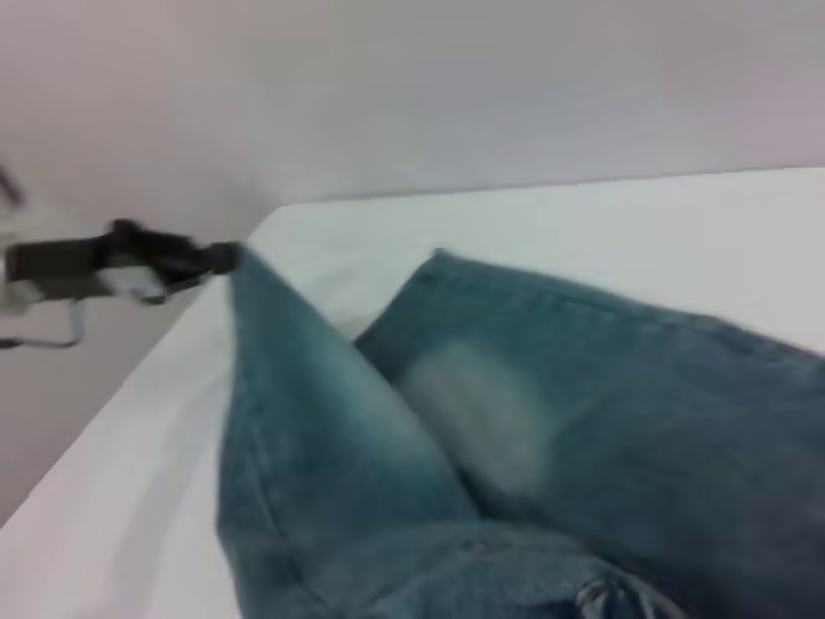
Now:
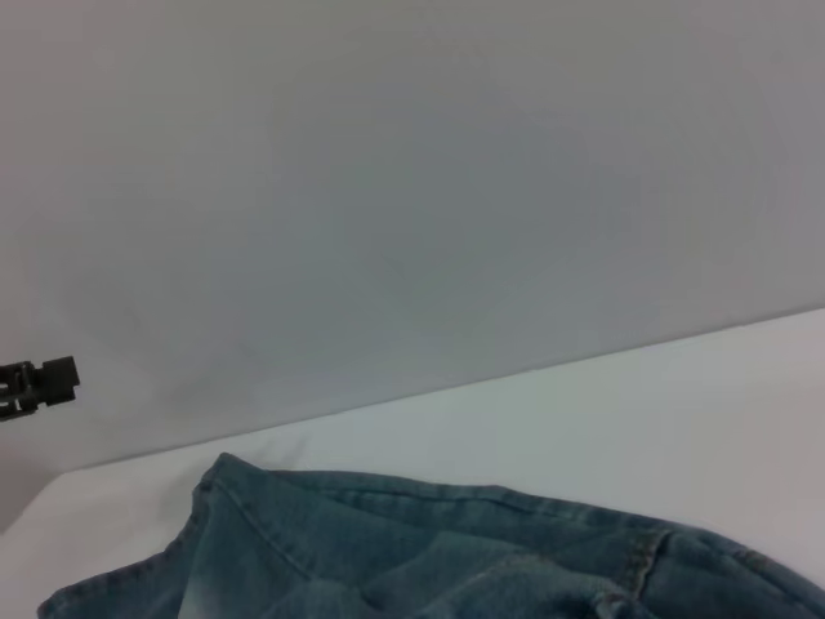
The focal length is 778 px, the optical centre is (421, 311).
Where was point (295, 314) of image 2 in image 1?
[557, 78]
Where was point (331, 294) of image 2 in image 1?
[603, 62]
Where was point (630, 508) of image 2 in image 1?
out of view
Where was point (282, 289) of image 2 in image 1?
[549, 51]
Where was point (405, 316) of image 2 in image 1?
[683, 94]
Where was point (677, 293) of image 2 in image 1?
out of view
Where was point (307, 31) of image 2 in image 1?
out of view
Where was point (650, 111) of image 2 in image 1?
out of view
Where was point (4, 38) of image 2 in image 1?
out of view
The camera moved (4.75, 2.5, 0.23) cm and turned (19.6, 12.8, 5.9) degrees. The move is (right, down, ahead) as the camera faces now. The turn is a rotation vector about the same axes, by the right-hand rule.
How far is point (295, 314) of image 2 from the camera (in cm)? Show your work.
Same point in image 1: (557, 78)
Lens distortion: small
Corrected for the turn = (557, 78) rotated by (-19.6, -12.8, -5.9) degrees = (369, 349)
Parallax in x = 369 - 295 = 74 px
Pixels from centre = 369 - 421 = -52 px
Depth = (focal length · move right - pixels from centre · move ahead) / parallax = (778 · 4.75 - (-52) · 0.23) / 74 = (3695.5 - (-11.96)) / 74 = 3707.46 / 74 = 50.1 cm
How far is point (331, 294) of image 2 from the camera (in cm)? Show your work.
Same point in image 1: (603, 62)
Lens distortion: small
Corrected for the turn = (603, 62) rotated by (-19.6, -12.8, -5.9) degrees = (409, 332)
Parallax in x = 409 - 331 = 78 px
Pixels from centre = 409 - 421 = -12 px
Depth = (focal length · move right - pixels from centre · move ahead) / parallax = (778 · 4.75 - (-12) · 0.23) / 78 = (3695.5 - (-2.76)) / 78 = 3698.26 / 78 = 47.4 cm
